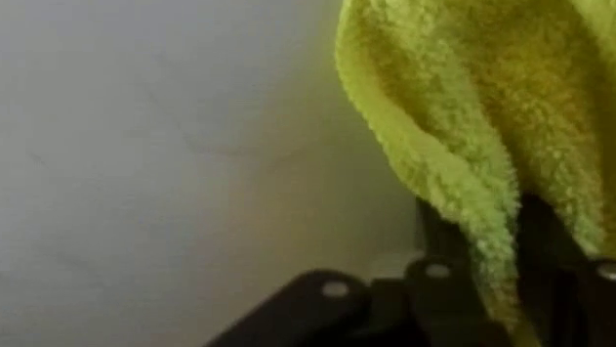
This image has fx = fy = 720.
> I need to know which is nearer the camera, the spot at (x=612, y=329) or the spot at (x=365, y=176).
The spot at (x=612, y=329).
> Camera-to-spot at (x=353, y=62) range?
155 mm.
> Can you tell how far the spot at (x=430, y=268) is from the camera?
128 mm.
